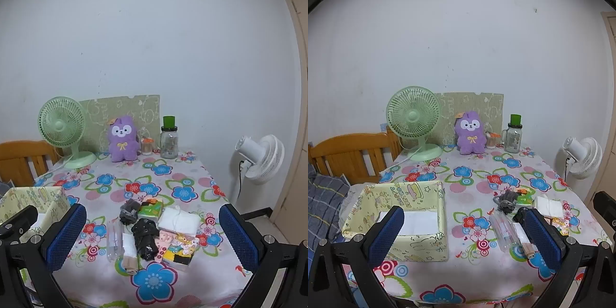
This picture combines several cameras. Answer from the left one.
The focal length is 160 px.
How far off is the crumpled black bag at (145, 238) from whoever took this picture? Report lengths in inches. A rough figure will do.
11

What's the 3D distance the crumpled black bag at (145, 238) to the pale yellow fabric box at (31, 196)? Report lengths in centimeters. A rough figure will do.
33

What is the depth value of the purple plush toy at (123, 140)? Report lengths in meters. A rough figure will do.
0.69

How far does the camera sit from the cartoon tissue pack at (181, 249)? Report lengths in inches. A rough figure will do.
10

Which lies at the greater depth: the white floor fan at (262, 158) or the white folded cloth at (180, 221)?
white floor fan

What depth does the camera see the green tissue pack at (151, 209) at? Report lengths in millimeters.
372

